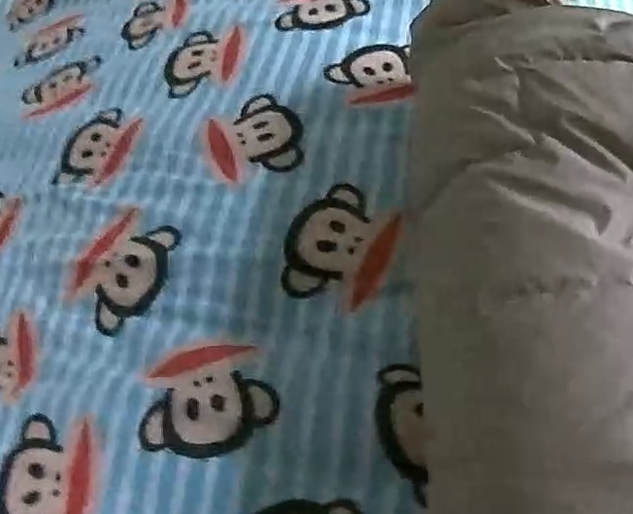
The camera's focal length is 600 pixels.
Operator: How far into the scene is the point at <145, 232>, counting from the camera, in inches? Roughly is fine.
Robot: 15 in.
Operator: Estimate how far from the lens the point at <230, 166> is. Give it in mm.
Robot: That's 404 mm.
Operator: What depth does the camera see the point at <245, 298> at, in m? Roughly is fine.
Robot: That's 0.35 m.
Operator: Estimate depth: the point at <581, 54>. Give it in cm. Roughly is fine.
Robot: The camera is 26 cm from the point at <581, 54>.
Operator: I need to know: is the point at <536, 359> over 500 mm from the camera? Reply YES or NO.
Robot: NO
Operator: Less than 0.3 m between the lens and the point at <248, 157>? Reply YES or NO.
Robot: NO
